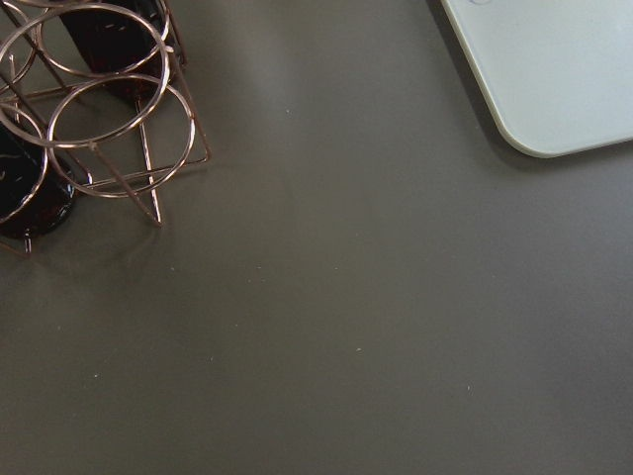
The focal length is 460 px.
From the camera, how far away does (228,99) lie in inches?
14.32

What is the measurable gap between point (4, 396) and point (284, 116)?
0.269 meters

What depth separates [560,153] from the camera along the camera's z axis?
35.1 cm

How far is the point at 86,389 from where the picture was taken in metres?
0.291

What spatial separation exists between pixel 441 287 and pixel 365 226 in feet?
0.226

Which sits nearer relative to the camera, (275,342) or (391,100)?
(275,342)

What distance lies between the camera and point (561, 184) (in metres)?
0.352

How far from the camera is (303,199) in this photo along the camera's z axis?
0.339 metres

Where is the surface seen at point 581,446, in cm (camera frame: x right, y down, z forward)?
(16.9, 13.2, 29.3)

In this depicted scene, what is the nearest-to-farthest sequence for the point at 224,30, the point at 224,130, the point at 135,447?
the point at 135,447 < the point at 224,130 < the point at 224,30

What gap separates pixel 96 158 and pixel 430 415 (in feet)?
0.973

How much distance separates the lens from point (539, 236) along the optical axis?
1.109ft

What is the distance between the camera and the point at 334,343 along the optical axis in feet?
1.007

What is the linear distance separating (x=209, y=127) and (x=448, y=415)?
0.876 ft

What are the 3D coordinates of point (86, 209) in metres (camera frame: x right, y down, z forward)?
(-0.165, -0.022, 0.329)

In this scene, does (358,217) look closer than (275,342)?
No

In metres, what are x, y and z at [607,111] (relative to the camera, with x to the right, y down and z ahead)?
(0.237, -0.105, 0.374)

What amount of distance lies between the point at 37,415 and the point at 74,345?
46 mm

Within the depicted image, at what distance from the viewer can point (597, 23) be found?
40.5 cm

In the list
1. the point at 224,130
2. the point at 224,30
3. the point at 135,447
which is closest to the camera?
the point at 135,447

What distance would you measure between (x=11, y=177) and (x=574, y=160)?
390mm

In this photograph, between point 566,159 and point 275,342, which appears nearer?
point 275,342

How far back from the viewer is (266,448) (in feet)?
0.935
